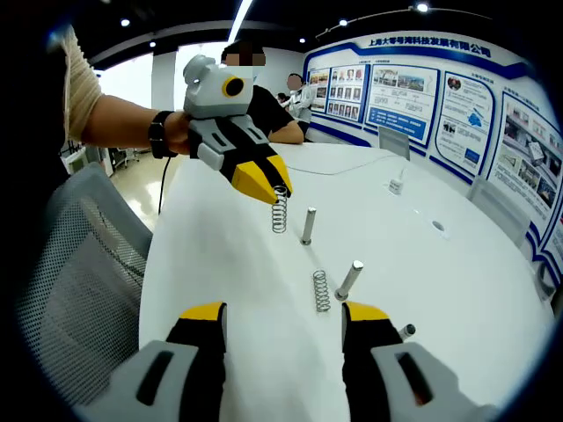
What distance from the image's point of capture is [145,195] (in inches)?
71.12

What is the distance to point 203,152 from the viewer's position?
6.49 inches

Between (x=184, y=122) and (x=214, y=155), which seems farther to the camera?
(x=184, y=122)

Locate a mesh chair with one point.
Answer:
(78, 265)

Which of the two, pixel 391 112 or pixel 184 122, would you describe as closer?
pixel 184 122

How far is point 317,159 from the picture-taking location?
2.060ft

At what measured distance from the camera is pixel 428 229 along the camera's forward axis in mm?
331

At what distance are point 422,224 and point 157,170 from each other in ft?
10.720

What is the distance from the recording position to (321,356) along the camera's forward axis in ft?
0.458

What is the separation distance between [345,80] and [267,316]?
11.887 feet

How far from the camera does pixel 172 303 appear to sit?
16.7 centimetres

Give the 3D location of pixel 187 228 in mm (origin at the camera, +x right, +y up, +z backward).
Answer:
(-159, -18, -277)

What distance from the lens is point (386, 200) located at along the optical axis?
418 mm

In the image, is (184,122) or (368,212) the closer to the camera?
(184,122)

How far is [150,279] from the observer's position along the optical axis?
0.613 ft

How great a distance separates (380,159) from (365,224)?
0.620 metres

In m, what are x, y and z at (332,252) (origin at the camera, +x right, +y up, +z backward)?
(0.071, -0.052, -0.261)

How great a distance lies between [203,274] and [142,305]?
0.304 feet
